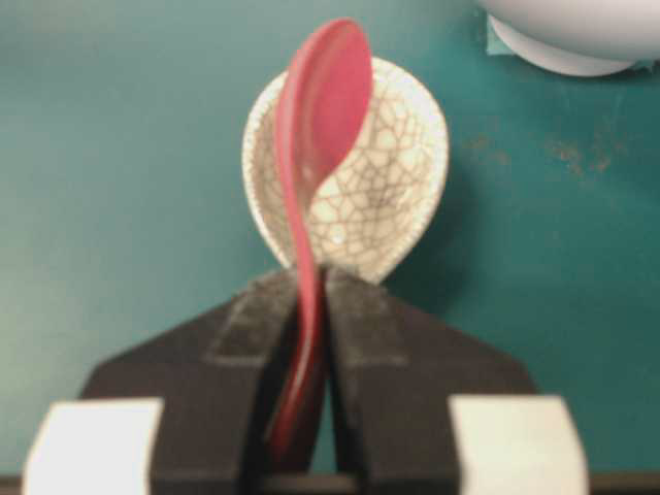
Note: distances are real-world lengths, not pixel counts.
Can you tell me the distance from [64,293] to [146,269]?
0.025 m

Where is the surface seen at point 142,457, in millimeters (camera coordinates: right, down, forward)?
(-19, 21, 69)

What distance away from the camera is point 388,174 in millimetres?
212

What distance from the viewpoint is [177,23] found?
270 millimetres

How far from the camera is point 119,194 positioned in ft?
0.736

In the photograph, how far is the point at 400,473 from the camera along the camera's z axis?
70 mm

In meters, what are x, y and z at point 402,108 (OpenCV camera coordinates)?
(0.024, -0.047, 0.211)

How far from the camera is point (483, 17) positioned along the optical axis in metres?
0.275

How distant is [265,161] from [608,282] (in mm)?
113

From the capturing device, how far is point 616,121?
0.245 meters

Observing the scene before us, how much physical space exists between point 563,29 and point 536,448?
16.6cm

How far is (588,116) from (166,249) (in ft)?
0.521

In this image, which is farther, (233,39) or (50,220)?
(233,39)

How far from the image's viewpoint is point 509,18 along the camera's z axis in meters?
0.213

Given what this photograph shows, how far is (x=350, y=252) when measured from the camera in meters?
0.201

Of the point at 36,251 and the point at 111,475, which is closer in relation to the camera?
the point at 111,475

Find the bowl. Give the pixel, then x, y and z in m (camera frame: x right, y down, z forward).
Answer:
[578,31], at (0.076, -0.068, 0.201)

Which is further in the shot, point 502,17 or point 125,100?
point 125,100
